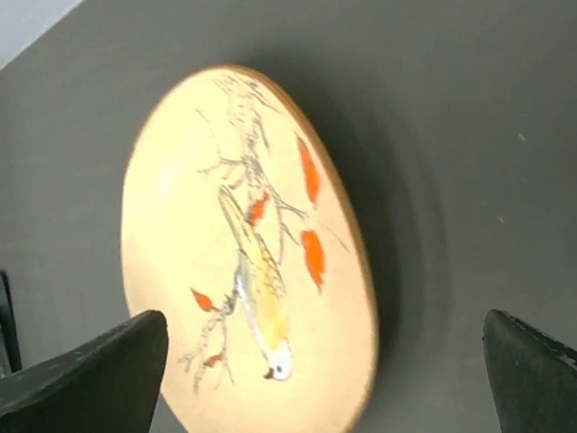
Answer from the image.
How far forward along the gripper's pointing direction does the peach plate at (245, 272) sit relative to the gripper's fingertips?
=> 88 mm forward.
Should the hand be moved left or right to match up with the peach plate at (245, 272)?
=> I'm going with left.
